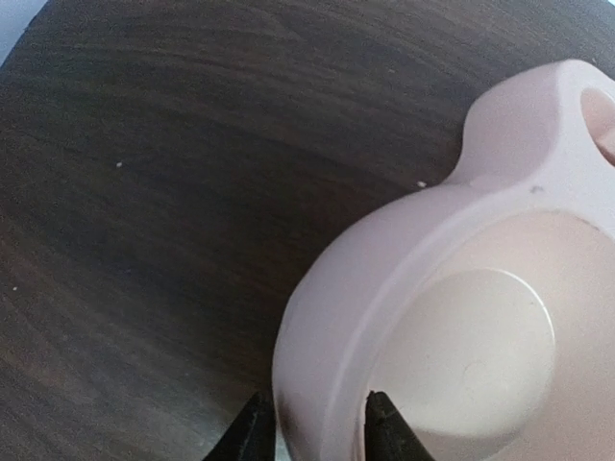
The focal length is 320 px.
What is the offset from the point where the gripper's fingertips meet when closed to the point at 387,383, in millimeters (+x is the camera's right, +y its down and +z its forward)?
(26, 1, 18)

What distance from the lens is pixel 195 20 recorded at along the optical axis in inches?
5.23

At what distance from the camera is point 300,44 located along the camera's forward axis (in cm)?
13.4

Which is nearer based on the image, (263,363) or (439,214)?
(439,214)

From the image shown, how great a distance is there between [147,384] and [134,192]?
3.16 inches

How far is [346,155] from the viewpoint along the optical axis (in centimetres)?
12.8

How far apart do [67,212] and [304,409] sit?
132 millimetres

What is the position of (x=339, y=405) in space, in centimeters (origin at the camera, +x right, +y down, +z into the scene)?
(0.5, 3.6, 6.4)

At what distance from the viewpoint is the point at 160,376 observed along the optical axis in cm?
11.3

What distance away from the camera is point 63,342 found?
111mm

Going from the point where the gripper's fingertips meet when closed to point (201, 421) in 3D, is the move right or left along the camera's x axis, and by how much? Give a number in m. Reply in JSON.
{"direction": "left", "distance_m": 0.047}

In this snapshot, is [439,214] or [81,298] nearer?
[439,214]

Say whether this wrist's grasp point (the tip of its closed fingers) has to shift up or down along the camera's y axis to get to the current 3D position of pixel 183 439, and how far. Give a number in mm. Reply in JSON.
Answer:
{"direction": "down", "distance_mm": 30}

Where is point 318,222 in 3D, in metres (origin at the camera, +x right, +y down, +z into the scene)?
(0.001, -0.007, 0.124)

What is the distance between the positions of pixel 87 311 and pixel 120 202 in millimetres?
50

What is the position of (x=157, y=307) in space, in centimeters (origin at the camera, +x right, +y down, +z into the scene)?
(-6.3, 2.7, 11.6)

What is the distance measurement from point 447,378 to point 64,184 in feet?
0.62

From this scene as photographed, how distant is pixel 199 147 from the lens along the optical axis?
125 millimetres

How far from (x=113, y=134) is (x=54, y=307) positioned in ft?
0.28

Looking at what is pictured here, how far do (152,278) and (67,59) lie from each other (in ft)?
0.47

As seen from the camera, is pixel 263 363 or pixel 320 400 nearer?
pixel 320 400

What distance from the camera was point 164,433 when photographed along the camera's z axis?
10.9 cm

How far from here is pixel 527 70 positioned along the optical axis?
0.14 m

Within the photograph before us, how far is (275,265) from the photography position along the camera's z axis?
0.396 feet

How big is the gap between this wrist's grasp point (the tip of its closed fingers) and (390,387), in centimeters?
3.3
